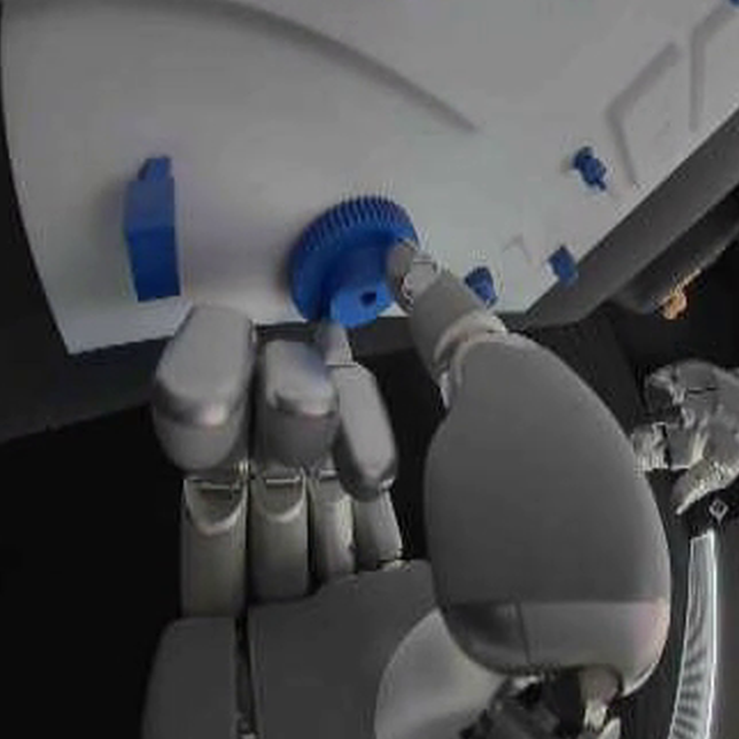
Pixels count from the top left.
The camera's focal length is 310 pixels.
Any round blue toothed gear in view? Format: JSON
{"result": true}
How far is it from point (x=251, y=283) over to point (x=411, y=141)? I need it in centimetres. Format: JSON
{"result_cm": 7.9}
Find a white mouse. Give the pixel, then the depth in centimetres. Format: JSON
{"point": null, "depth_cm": null}
